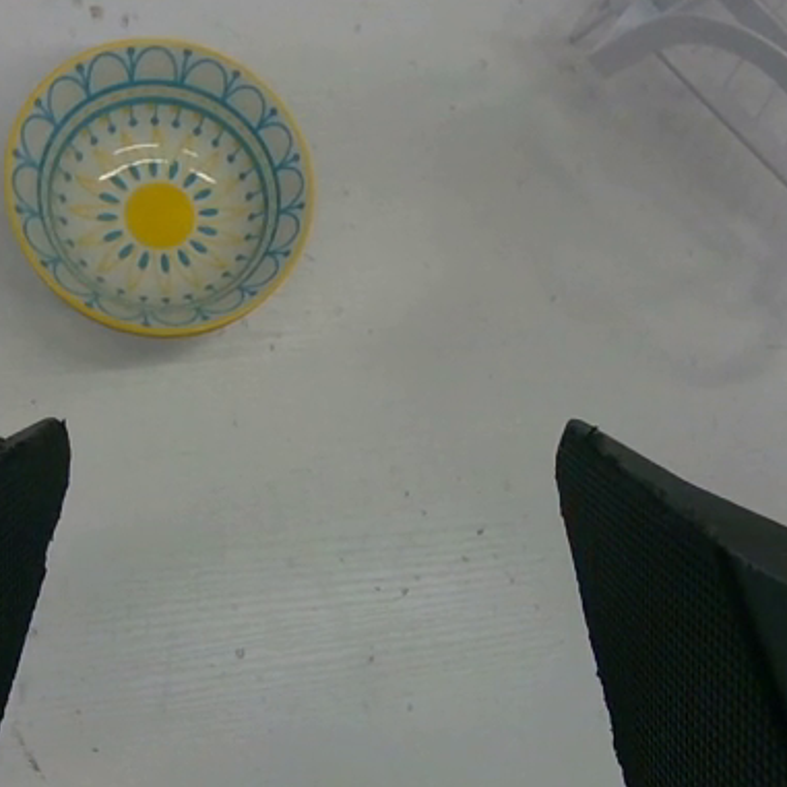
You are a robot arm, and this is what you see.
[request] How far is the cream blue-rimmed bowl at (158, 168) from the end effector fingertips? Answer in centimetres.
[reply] 25.2
